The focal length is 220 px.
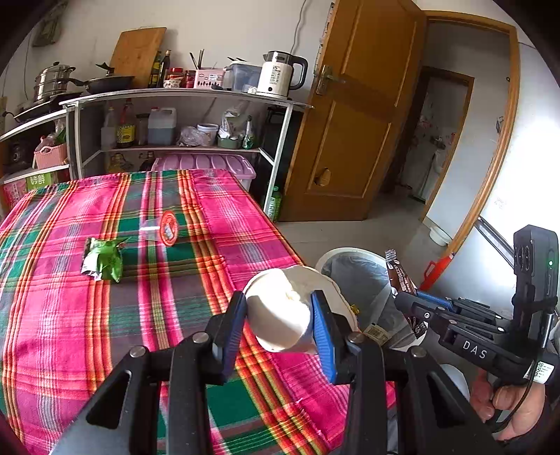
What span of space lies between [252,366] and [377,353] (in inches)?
5.37

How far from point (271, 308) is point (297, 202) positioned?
1233mm

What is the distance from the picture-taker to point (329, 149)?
45.18 inches

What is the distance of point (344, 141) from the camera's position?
114.3 centimetres

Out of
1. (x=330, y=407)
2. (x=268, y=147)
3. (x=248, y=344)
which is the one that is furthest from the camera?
(x=268, y=147)

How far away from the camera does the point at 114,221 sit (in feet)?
0.876

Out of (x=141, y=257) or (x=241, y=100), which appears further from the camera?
(x=241, y=100)

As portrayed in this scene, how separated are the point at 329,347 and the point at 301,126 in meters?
1.135

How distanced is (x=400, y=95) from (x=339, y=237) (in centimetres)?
111.0

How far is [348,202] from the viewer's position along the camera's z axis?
1.466 meters

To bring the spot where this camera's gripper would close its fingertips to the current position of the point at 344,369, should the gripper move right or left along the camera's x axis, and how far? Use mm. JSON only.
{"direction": "right", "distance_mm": 23}

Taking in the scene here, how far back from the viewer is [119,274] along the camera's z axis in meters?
0.188

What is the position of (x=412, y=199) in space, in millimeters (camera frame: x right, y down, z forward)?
(2125, -646, 2863)

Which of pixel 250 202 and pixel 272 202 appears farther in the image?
pixel 272 202

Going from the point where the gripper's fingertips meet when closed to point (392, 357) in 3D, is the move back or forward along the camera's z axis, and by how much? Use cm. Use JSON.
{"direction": "back", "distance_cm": 6.6}

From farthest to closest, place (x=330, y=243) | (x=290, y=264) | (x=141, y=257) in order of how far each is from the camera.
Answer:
1. (x=330, y=243)
2. (x=290, y=264)
3. (x=141, y=257)

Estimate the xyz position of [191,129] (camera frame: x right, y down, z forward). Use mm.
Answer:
(-468, -611, 1007)

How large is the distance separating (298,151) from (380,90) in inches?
27.21

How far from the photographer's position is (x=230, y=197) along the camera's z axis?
15.71 inches

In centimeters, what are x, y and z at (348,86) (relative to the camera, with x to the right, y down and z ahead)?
(39.4, -84.1, 91.0)

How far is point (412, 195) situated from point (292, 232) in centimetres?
266.9

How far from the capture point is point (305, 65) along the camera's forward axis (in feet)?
2.370

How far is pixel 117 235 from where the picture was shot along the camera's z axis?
24.8 cm

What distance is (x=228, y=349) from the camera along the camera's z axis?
0.233ft

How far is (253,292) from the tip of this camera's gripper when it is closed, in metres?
0.018

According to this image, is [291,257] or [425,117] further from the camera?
[425,117]

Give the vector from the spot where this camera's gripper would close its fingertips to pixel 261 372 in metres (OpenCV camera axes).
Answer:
(-0.013, 0.079, 0.031)
